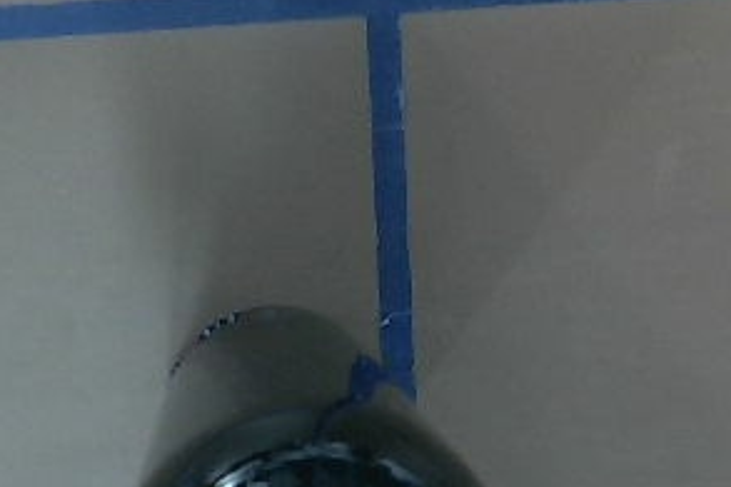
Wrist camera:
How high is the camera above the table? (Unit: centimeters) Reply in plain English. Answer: The camera is 34.1 cm above the table.
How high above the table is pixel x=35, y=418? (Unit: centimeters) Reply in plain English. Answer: Pixel x=35, y=418 is 0.0 cm above the table.
